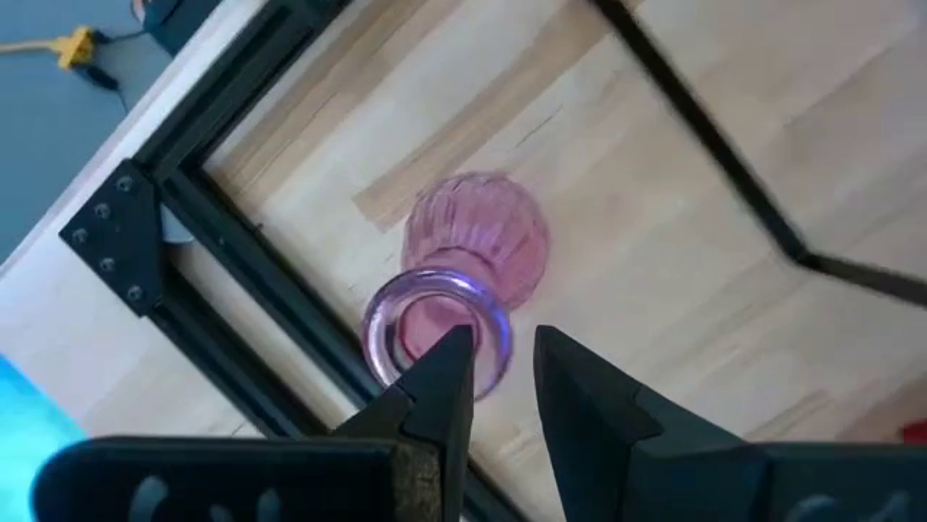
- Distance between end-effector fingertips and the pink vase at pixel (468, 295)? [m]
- 0.017 metres
